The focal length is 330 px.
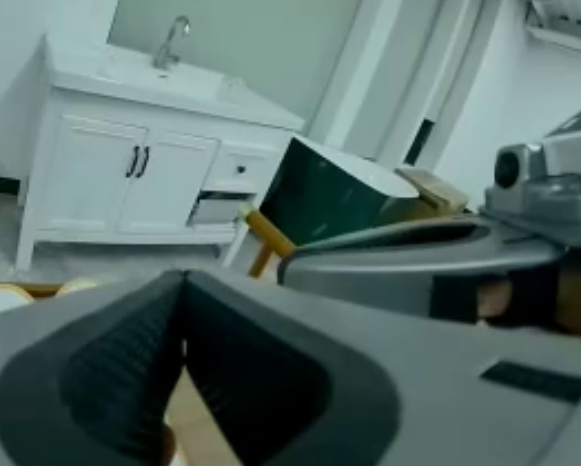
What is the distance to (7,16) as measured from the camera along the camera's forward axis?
740 millimetres

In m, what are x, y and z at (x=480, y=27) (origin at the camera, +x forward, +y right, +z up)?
(2.948, 2.055, 1.825)

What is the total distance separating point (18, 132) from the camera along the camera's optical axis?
1.061m

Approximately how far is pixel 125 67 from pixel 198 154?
0.455 m

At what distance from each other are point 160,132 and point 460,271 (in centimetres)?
104.0

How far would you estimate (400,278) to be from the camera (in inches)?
4.99

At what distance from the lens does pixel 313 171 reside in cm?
176.7

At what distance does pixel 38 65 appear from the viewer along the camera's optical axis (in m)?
0.938

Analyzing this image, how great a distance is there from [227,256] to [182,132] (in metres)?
0.777

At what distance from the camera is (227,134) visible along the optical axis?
1165 millimetres

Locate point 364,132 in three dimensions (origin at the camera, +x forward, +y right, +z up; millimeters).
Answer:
(2738, 630, 782)

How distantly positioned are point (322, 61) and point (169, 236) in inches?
59.04

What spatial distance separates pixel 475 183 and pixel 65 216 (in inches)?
176.82

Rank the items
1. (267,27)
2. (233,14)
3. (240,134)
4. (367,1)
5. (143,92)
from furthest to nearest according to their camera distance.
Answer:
(367,1)
(267,27)
(233,14)
(240,134)
(143,92)

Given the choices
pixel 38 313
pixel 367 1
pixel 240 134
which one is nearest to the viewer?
pixel 38 313

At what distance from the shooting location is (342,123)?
90.40 inches

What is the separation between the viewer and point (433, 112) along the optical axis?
330.8cm

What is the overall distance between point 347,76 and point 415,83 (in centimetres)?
98.4

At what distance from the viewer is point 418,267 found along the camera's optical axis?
0.416ft

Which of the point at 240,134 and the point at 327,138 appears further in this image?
the point at 327,138

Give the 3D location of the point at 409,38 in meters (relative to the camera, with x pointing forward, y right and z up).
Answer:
(2.427, 1.037, 1.434)

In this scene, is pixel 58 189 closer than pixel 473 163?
Yes

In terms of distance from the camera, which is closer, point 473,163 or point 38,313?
point 38,313
